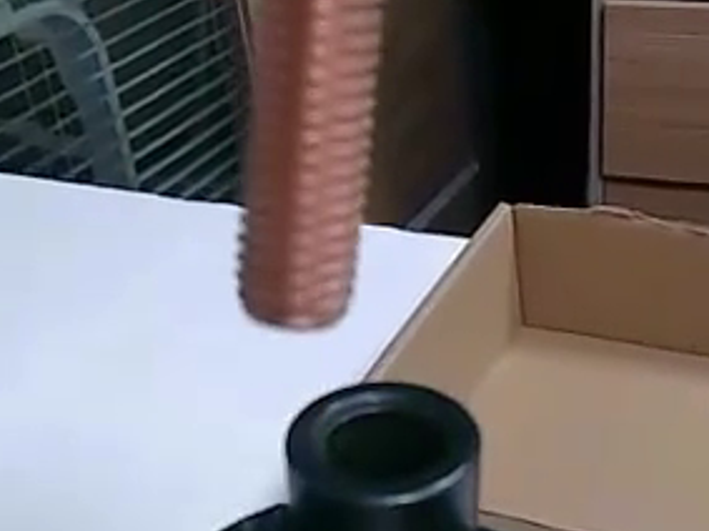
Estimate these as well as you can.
For this image, determine the depth of point column 291, row 386.
Answer: 16.0 in
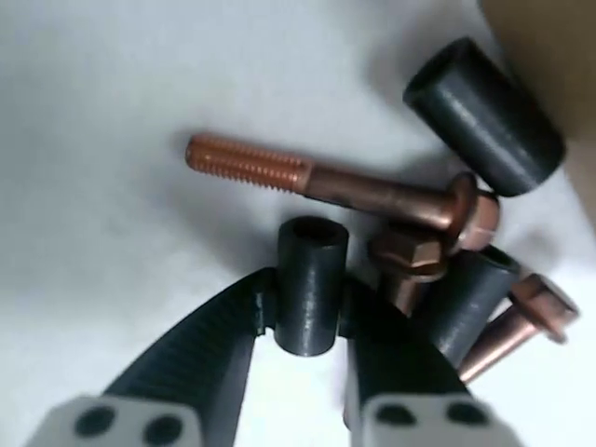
For this image, determine the depth of the short black sleeve seen at column 309, row 284.
Answer: 3.9 in
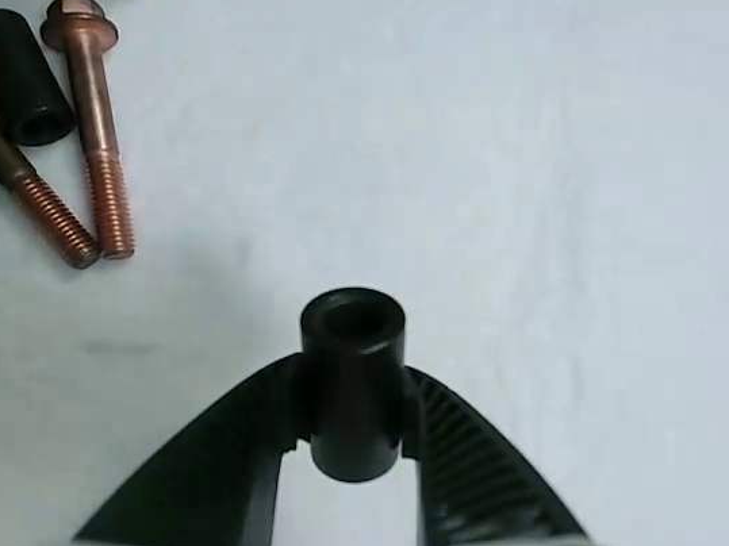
For this image, determine the depth of point column 156, row 543.
Answer: 3.2 in
